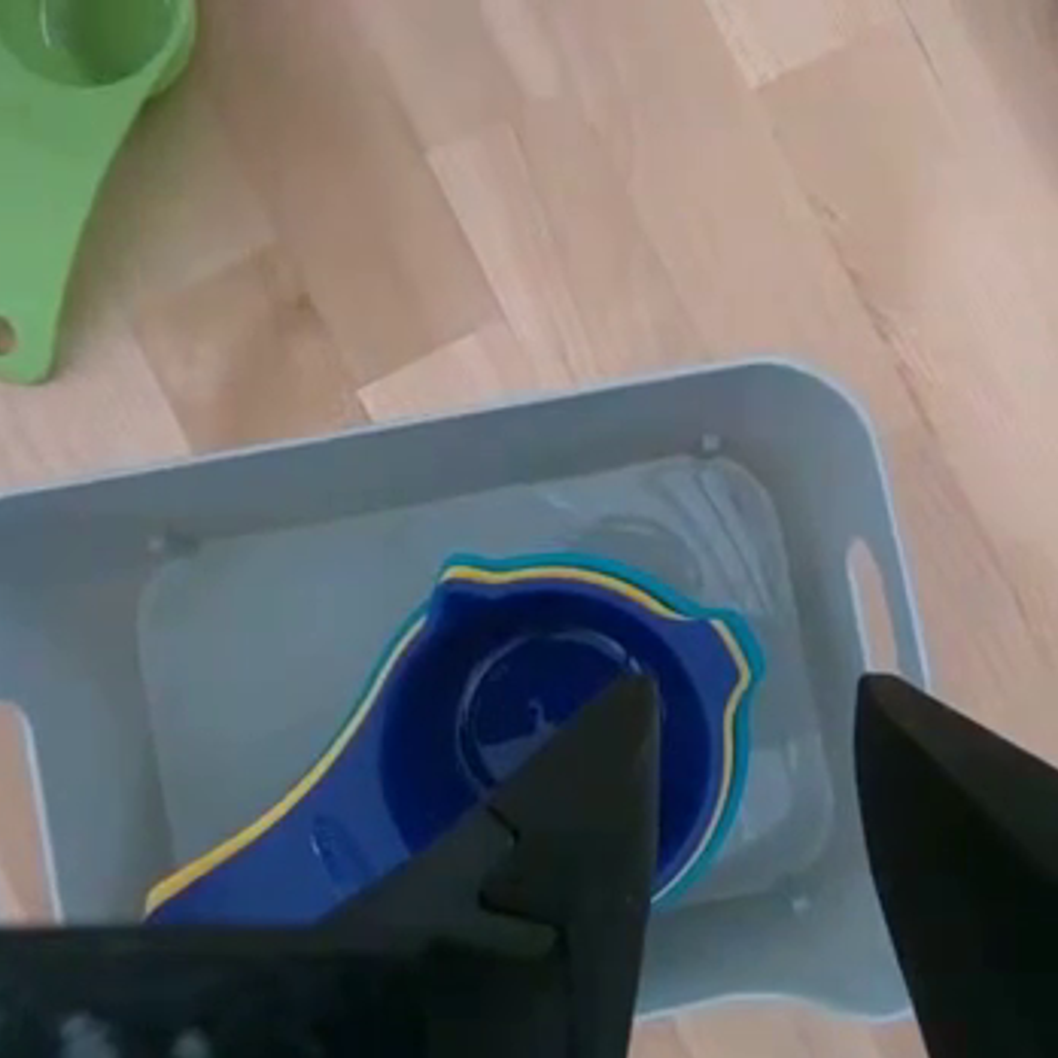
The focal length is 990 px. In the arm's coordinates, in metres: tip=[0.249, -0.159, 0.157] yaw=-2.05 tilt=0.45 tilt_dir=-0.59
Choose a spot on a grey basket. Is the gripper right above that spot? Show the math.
Grey basket: pixel (171, 603)
Where the gripper would land: (700, 674)
Error right in the image: about -0.138 m
Error up in the image: about 0.016 m
Image right, in the arm's axes = (cos(yaw), sin(yaw)) = (cos(-2.05), sin(-2.05)) = (-0.461, -0.887)
Image up, in the arm's axes = (-sin(yaw), cos(yaw)) = (0.887, -0.461)
Move = error right * image right + error up * image up = -0.138 * (-0.461, -0.887) + 0.016 * (0.887, -0.461) = (0.078, 0.115) m
New position = tip + move = (0.249, -0.159) + (0.078, 0.115) = (0.327, -0.044) m
Length of the move = sqrt(0.078^2 + 0.115^2) = 0.139 m
Lined up (within 0.02 m)? 0.139 >= 0.02, so no
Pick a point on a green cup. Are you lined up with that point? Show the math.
Green cup: pixel (77, 59)
Where the gripper would land: (700, 674)
Error right in the image: about -0.164 m
Error up in the image: about 0.161 m
Image right, in the arm's axes = (cos(yaw), sin(yaw)) = (cos(-2.05), sin(-2.05)) = (-0.461, -0.887)
Image up, in the arm's axes = (-sin(yaw), cos(yaw)) = (0.887, -0.461)
Move = error right * image right + error up * image up = -0.164 * (-0.461, -0.887) + 0.161 * (0.887, -0.461) = (0.218, 0.071) m
New position = tip + move = (0.249, -0.159) + (0.218, 0.071) = (0.467, -0.088) m
Length of the move = sqrt(0.218^2 + 0.071^2) = 0.229 m
Lined up (within 0.02 m)? 0.229 >= 0.02, so no
